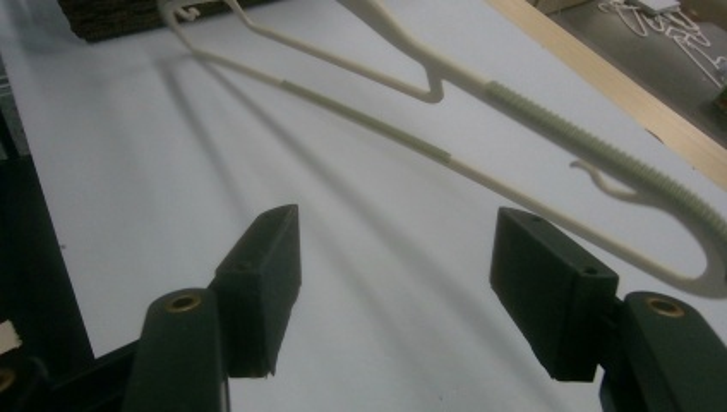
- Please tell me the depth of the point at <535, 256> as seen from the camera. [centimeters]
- Close to 8.3 cm.
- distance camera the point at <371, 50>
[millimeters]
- Around 392 mm.
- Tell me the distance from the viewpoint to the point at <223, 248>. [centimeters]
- About 25.7 cm.
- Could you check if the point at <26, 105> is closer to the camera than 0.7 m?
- Yes.
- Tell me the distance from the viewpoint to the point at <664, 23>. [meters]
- Roughly 1.813 m.
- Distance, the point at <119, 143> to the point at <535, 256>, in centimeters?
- About 31.8 cm apart.
